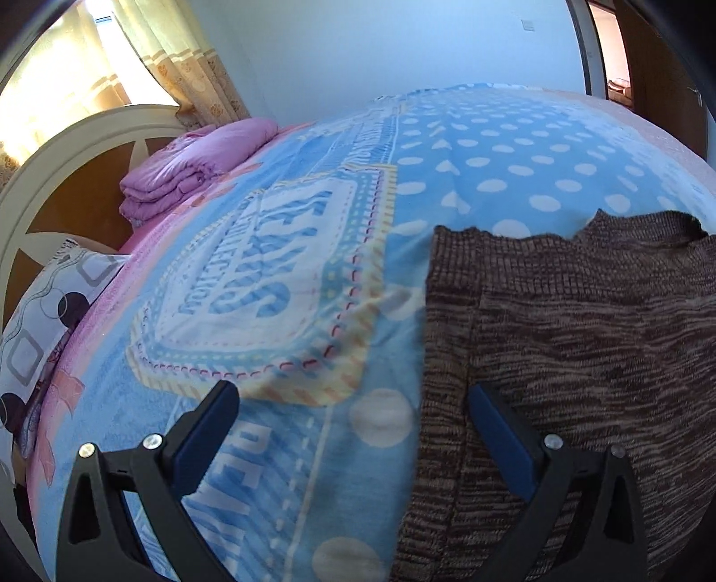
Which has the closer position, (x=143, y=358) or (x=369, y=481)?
(x=369, y=481)

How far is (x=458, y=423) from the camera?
88mm

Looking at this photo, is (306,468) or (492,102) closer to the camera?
(306,468)

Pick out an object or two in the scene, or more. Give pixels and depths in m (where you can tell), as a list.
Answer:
- blue polka-dot blanket (492, 148): 0.256 m
- cream headboard (57, 148)

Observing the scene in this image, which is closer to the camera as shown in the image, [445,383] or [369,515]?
[369,515]

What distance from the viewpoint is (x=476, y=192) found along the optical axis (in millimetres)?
198

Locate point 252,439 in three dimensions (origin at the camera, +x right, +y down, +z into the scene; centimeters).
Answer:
(-4.5, 6.3, 11.0)

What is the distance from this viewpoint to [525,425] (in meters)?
0.066

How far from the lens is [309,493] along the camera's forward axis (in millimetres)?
89

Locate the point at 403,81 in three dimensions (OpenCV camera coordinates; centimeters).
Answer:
(33.1, -135.9, 123.0)

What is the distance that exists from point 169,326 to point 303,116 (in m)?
1.837

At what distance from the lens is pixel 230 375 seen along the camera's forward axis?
0.143 meters

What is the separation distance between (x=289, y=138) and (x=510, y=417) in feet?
2.757

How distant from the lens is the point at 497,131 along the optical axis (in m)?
0.298

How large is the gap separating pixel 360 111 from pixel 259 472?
891 mm

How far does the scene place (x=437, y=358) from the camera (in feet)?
0.349

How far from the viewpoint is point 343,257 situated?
0.185 m

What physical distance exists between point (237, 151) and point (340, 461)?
78.9 centimetres
